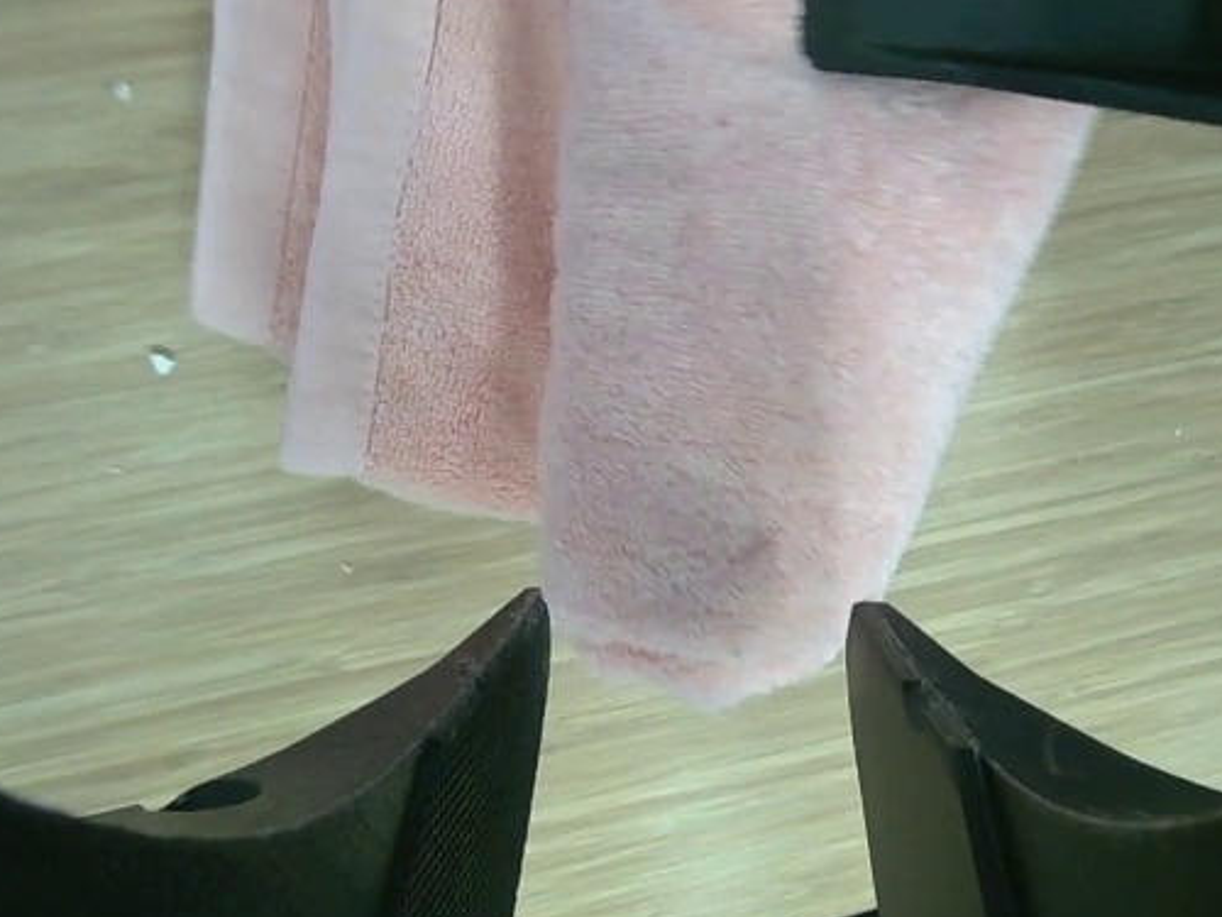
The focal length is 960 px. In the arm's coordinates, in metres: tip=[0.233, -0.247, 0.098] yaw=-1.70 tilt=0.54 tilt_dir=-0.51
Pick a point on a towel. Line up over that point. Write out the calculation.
Towel: at (658, 287)
Spot straight below the gripper: (667, 535)
Gap right in the image ≈ 0.001 m
Gap up in the image ≈ 0.045 m
Image right, in the arm's axes = (cos(yaw), sin(yaw)) = (cos(-1.70), sin(-1.70)) = (-0.129, -0.992)
Image up, in the arm's axes = (-sin(yaw), cos(yaw)) = (0.992, -0.129)
Move = gap right * image right + gap up * image up = 0.001 * (-0.129, -0.992) + 0.045 * (0.992, -0.129) = (0.045, -0.007) m
Target = tip + move = (0.233, -0.247) + (0.045, -0.007) = (0.278, -0.254) m
Length of the move = sqrt(0.045^2 + (-0.007)^2) = 0.046 m
Lined up before the move (within 0.02 m)? 0.046 >= 0.02, so no
